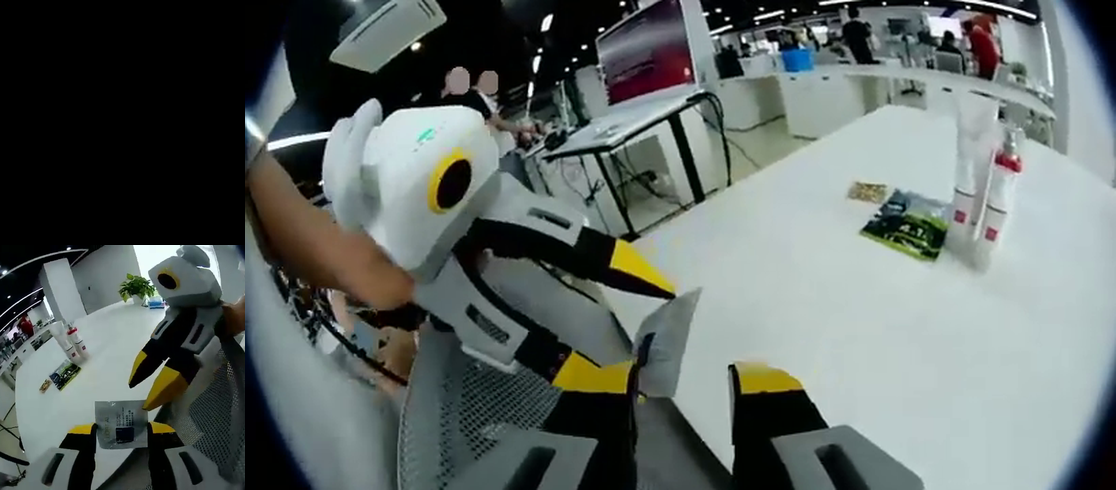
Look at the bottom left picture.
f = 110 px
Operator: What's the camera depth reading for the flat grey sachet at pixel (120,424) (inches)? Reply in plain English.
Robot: Around 3.9 inches.
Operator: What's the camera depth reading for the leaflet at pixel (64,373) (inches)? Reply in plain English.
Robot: Around 14.9 inches.
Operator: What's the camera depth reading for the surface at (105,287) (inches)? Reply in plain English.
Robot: Around 89.9 inches.
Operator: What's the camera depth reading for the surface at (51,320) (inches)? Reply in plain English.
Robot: Around 141.1 inches.
